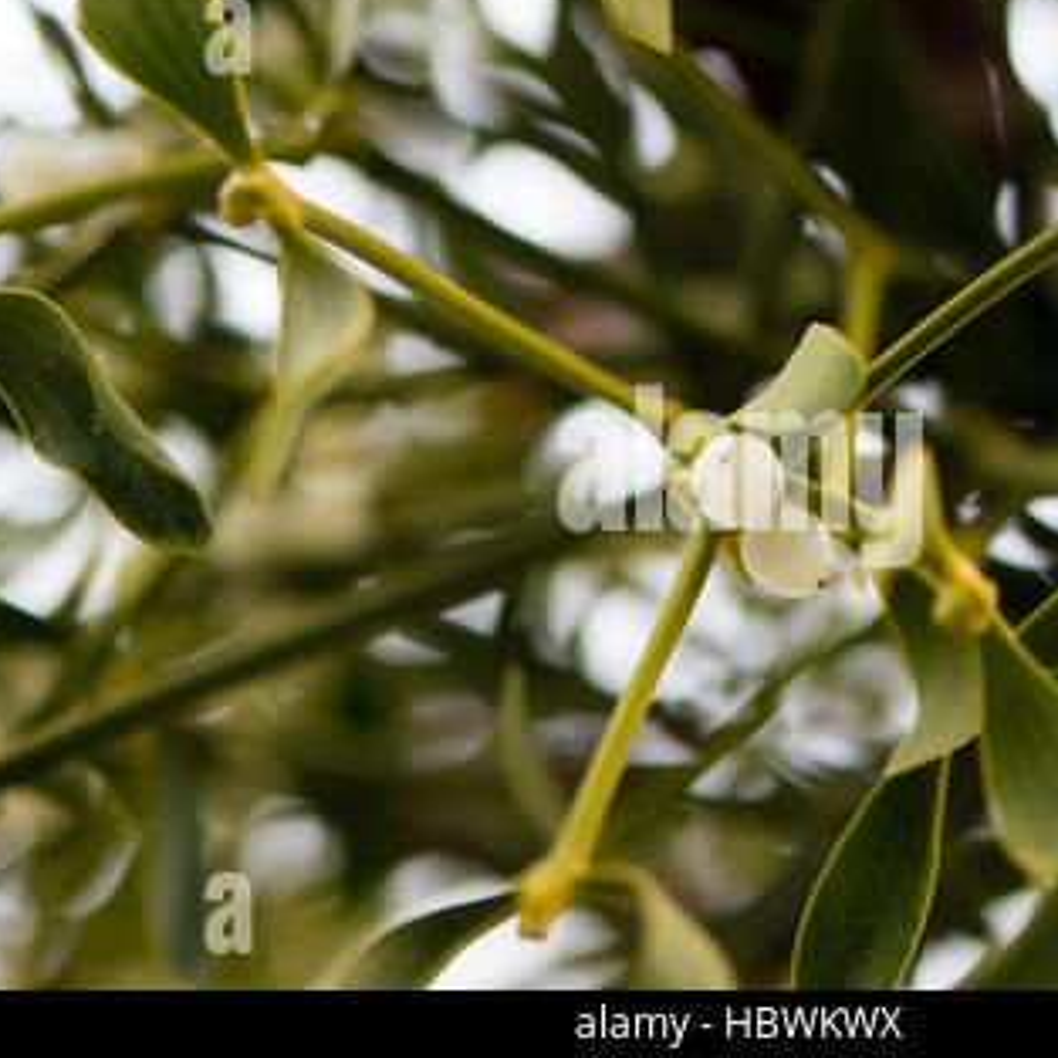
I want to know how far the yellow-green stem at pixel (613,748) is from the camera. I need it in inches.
7
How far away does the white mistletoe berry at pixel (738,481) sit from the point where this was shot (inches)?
7
